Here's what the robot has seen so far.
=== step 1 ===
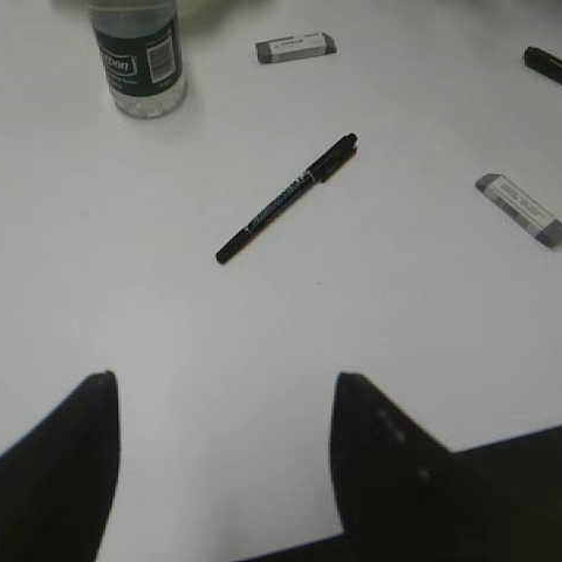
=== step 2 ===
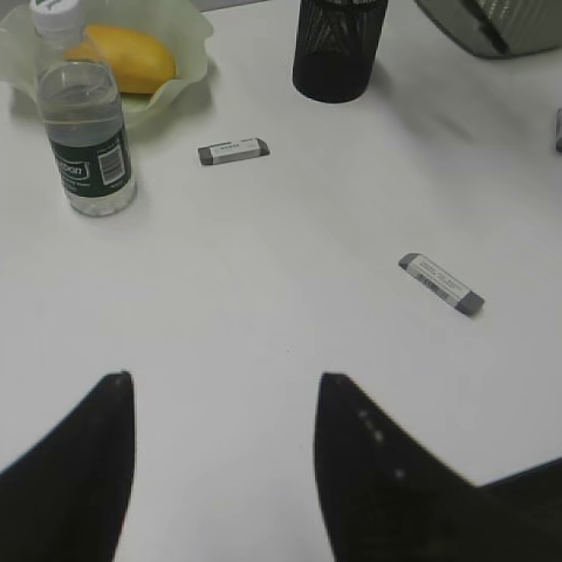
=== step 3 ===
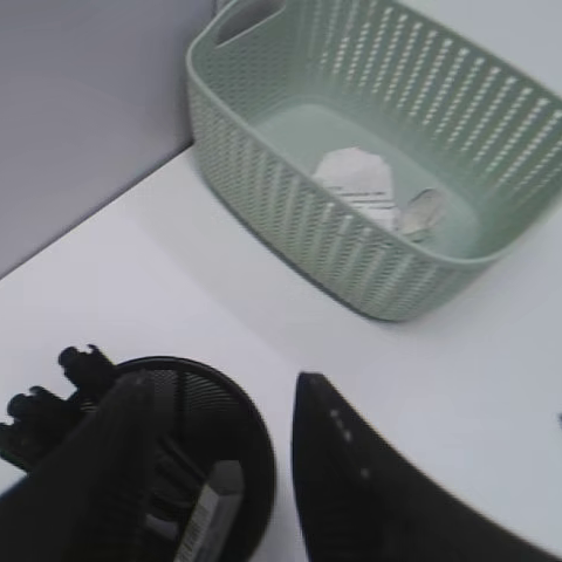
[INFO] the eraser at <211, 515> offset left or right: left by 0.3 cm
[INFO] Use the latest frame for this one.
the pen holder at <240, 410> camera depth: 20.8 cm
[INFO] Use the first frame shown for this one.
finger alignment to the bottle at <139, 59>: left by 5.2 cm / up by 6.2 cm
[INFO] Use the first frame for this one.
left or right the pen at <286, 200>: right
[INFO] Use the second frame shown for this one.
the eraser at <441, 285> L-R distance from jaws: right by 16.5 cm
